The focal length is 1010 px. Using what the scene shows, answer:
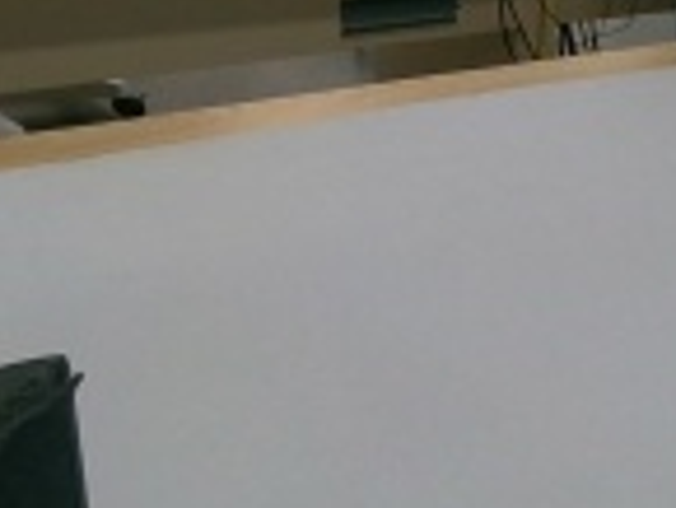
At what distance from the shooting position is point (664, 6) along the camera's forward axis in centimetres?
186.3

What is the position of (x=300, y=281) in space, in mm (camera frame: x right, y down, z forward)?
(-11, 10, 334)

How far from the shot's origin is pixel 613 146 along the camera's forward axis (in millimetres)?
444

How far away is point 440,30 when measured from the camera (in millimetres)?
1696

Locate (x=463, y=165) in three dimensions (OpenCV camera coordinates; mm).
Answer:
(54, -37, 425)

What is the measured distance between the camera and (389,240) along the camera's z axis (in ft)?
1.186

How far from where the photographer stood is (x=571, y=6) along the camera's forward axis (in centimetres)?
177.9

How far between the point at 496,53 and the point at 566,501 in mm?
1618

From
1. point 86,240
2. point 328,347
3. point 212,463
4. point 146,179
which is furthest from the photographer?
point 146,179

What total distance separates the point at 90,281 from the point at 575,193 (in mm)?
187

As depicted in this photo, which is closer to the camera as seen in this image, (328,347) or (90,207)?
(328,347)

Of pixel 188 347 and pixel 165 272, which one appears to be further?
pixel 165 272

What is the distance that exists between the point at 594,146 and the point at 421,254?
0.134m

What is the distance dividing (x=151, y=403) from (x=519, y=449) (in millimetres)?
98

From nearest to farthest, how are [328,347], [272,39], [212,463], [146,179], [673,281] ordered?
[212,463], [328,347], [673,281], [146,179], [272,39]

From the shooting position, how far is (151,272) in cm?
33.9

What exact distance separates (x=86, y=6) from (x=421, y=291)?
123.9 cm

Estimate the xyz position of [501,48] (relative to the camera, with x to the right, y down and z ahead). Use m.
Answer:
(0.288, -0.356, 1.771)

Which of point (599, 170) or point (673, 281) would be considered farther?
point (599, 170)

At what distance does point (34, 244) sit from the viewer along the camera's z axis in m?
0.359

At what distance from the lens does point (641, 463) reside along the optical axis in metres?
0.244

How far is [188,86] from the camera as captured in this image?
5.371 ft

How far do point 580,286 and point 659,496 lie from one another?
0.107m
